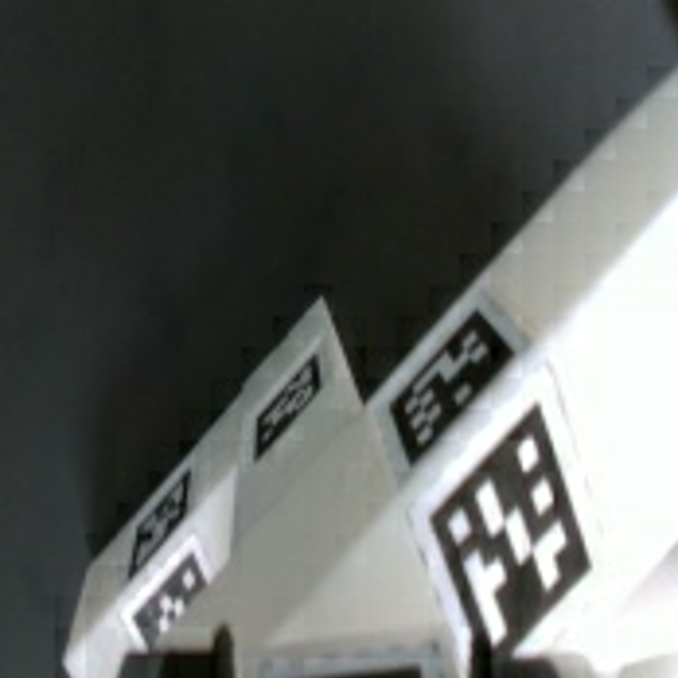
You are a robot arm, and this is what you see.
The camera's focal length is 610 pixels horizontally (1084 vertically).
<question>Along the viewing direction, how far away is the spot at column 376, row 301? Reply in plain English.</question>
<answer>Looks like 8 in.</answer>
<question>depth of the spot at column 309, row 278
Reply in plain English.</question>
<answer>I'd say 7 in.</answer>
<question>Could you tell me how far apart the spot at column 648, row 75 and the spot at column 376, row 301 really are? Reply in plain English.</question>
<answer>It's about 4 in.</answer>
<question>I'd like to know which is nearer the camera: the spot at column 313, row 512 or the spot at column 648, row 75. Reply in plain English.</question>
<answer>The spot at column 313, row 512 sits closer.</answer>
<question>Relative to the camera, is the spot at column 286, row 83 farther off than the spot at column 485, row 403?</question>
<answer>yes</answer>
